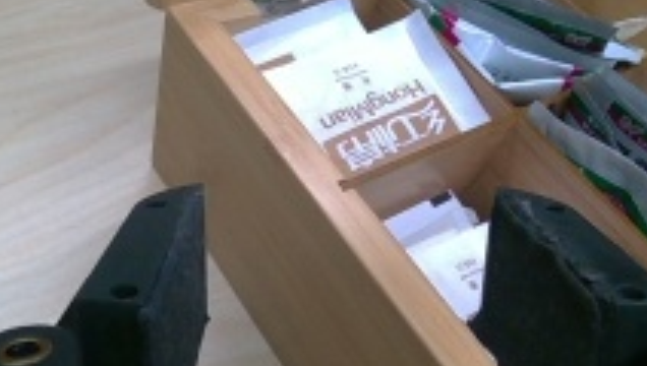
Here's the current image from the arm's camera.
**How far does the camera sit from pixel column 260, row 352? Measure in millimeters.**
216 millimeters

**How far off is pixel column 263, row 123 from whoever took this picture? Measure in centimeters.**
17.9 centimeters

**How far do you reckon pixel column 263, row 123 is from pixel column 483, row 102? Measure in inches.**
3.0 inches

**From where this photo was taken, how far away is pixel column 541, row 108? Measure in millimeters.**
203 millimeters

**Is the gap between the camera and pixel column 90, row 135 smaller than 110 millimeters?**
no

